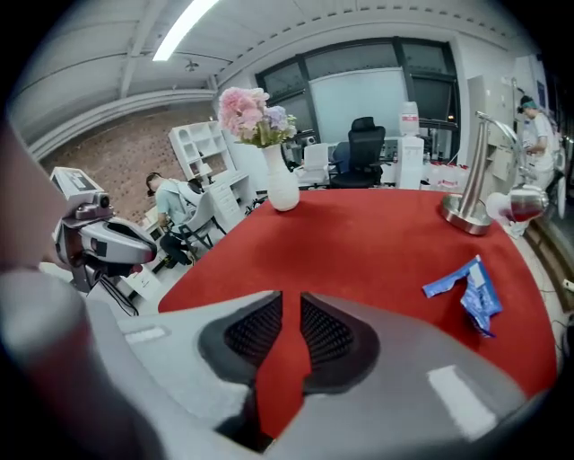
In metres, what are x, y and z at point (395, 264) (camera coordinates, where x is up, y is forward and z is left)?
(-0.064, 0.190, -0.179)

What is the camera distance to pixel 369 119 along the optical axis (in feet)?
4.021

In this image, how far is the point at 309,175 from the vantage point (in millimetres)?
2183

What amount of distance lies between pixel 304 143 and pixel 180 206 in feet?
8.131

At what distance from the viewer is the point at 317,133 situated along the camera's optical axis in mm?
2240

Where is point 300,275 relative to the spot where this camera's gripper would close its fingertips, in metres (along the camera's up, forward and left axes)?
(-0.033, 0.125, -0.025)

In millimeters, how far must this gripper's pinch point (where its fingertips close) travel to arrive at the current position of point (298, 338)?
103

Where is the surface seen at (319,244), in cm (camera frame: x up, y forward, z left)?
(-3.8, 28.0, -6.4)

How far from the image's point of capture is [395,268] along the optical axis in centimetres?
18.6

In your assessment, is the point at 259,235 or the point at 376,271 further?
the point at 259,235

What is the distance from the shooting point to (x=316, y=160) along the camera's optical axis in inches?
85.64

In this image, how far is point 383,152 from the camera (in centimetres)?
215.9

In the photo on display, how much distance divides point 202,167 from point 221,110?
90.95 inches

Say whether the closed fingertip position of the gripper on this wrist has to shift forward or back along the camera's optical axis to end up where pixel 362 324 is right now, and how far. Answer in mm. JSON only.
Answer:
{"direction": "back", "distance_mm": 49}

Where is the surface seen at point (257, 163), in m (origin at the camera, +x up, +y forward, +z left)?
(1.350, 2.687, 0.674)

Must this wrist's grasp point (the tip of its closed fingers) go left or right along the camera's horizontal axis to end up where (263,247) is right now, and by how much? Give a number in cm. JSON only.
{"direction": "left", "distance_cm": 5.7}

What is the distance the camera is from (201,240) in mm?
1286

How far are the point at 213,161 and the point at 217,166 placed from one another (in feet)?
0.464

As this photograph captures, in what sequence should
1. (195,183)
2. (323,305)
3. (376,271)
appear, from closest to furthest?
(323,305), (376,271), (195,183)

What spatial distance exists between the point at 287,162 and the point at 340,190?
8.999 ft

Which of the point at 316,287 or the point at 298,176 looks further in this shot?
the point at 298,176

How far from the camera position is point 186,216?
4.077 ft

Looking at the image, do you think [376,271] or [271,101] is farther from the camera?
[271,101]

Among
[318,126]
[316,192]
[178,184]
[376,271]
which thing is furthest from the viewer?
[318,126]

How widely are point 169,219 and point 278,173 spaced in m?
1.544

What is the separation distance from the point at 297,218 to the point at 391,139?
275.7 centimetres

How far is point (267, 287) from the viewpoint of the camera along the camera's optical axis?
8.92 inches
